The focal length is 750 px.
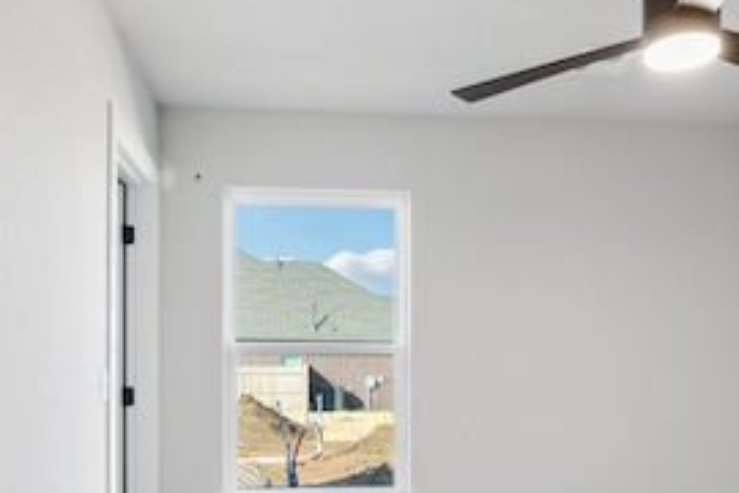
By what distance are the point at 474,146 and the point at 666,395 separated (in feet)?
5.49

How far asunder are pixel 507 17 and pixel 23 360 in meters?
2.09

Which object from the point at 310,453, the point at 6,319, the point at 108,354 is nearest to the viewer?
the point at 6,319

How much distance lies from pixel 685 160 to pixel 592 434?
1.56m

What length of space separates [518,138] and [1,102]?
9.26 ft

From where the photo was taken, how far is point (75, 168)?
239cm

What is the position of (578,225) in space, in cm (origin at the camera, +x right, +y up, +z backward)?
(111, 8, -406)

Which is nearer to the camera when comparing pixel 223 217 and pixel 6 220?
pixel 6 220

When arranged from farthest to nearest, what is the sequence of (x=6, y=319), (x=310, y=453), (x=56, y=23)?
(x=310, y=453) → (x=56, y=23) → (x=6, y=319)

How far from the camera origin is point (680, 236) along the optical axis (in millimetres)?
4122

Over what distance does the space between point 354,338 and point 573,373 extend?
1171mm

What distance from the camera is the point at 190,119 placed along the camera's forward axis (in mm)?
3910

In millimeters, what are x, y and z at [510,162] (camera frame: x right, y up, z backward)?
(737, 406, -4076)

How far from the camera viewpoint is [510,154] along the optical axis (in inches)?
161

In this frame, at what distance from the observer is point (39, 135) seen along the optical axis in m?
2.07

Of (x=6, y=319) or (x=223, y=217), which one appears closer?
(x=6, y=319)

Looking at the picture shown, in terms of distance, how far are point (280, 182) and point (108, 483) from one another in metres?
1.82

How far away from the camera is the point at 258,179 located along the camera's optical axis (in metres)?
3.90

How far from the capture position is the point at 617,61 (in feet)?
8.49

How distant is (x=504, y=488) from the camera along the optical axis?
3.79m

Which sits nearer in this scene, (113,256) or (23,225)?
(23,225)

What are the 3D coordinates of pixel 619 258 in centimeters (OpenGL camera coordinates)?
(133, -9, -406)

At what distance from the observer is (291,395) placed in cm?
383
